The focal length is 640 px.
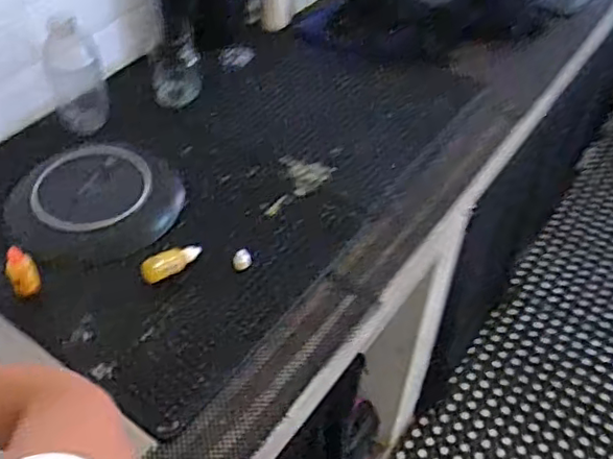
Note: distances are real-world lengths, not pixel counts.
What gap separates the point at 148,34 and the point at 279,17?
319 millimetres

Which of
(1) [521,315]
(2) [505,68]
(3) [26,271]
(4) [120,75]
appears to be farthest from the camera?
(1) [521,315]

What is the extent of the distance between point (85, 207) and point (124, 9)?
0.34 meters

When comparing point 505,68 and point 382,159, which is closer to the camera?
point 382,159

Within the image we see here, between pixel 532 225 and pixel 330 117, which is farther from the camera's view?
pixel 532 225

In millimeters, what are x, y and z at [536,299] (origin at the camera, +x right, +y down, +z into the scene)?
(658, 202, 1886)

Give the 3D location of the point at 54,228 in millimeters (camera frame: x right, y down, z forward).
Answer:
(-364, -1, 914)

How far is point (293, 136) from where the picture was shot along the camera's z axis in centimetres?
106.8

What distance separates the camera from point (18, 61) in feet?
3.21

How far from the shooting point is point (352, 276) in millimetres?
870

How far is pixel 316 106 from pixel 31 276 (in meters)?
0.56

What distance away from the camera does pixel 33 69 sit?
100.1 centimetres

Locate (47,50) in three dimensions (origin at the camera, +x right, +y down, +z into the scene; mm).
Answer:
(-409, -283, 996)

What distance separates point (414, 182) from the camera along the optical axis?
1008mm

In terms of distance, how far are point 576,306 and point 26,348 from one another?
1562 mm

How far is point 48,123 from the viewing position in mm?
1079

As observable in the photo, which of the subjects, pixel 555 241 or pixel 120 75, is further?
pixel 555 241

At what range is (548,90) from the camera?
125.5 centimetres

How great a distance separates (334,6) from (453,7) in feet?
1.02

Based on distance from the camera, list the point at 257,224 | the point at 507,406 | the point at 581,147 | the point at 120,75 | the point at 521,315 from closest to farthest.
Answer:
the point at 257,224
the point at 120,75
the point at 507,406
the point at 521,315
the point at 581,147

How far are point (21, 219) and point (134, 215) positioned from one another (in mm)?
161

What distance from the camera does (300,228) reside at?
36.39 inches

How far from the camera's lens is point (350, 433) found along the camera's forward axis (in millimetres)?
1350
